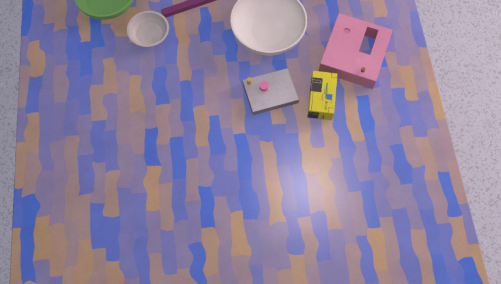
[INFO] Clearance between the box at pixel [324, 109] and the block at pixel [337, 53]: 1 centimeter
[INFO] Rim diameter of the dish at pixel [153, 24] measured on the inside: 7 centimeters
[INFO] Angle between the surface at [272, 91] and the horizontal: 0°
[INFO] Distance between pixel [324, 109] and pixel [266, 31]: 21 centimeters
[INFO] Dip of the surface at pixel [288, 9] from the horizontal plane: 38°
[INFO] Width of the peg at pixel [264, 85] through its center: 2 centimeters
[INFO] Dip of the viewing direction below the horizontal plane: 68°
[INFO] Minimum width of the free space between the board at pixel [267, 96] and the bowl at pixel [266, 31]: 3 centimeters
